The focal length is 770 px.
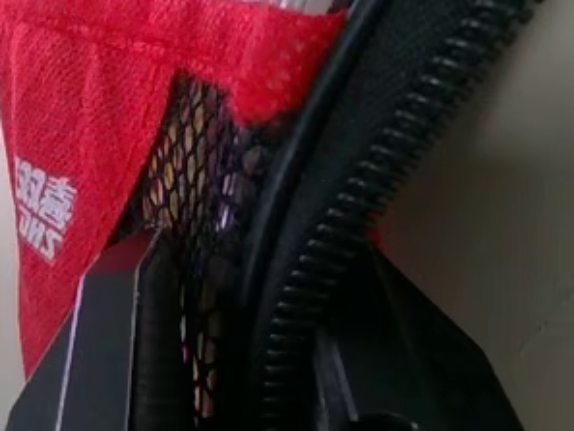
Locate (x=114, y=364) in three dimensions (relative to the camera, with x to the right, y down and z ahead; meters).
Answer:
(-0.015, 0.013, 0.066)

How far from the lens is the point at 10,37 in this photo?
5.03 inches

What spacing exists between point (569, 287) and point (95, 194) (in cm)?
6.5

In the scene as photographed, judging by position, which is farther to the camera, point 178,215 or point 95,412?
point 178,215

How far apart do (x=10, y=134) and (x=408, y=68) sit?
0.297 feet

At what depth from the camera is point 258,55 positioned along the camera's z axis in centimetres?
7.0

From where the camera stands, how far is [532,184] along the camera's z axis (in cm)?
9.0

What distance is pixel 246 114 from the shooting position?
72 mm

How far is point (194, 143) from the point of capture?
86 mm

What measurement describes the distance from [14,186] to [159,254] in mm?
60

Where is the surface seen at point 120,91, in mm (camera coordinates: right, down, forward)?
(-23, -17, 102)

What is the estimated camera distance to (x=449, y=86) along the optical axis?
6.5 cm

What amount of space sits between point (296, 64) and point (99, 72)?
0.160 feet

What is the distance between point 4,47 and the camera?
5.08 inches

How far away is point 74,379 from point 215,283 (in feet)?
0.059

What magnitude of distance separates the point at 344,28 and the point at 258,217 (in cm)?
1.8

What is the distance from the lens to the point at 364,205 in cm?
6.8

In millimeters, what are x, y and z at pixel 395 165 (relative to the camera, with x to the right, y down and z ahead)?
(9, -4, 67)

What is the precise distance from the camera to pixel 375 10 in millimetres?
64

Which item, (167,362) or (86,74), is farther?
(86,74)
